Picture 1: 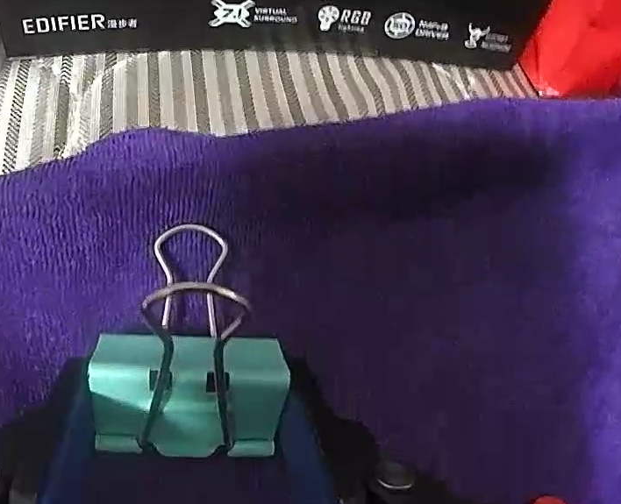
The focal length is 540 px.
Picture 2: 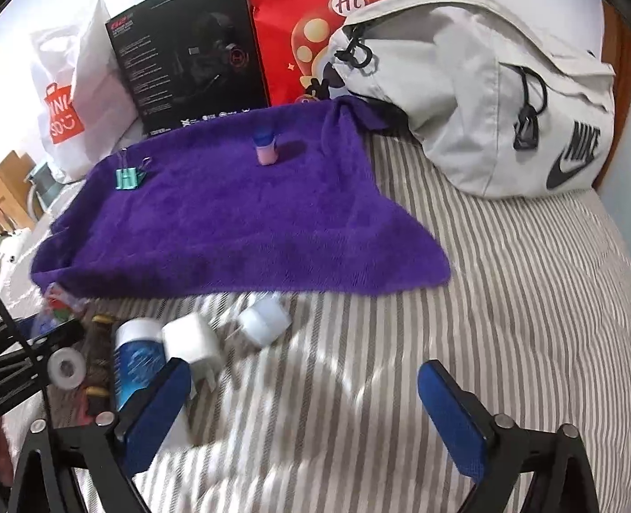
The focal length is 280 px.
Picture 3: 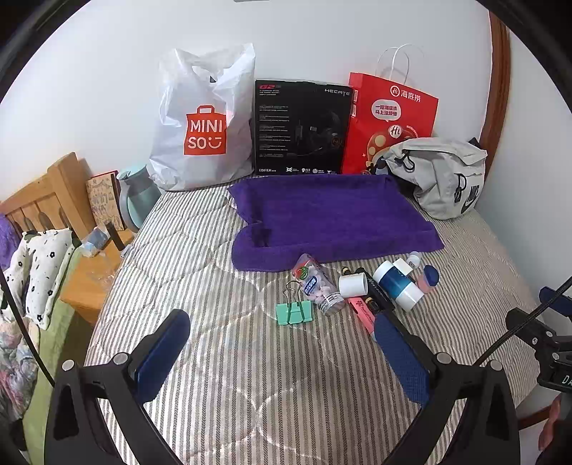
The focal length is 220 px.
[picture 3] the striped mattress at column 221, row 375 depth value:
20.3 cm.
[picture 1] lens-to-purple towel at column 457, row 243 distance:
15.9 cm.
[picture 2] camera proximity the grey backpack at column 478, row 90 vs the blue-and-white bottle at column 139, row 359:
The blue-and-white bottle.
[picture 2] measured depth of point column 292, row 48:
23.8 cm.
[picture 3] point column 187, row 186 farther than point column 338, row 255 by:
13.4 cm.
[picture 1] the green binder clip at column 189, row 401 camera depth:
10.3 cm.
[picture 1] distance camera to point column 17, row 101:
15.4 cm.
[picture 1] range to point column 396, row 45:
19.5 cm.
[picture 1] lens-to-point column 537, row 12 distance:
19.1 cm.
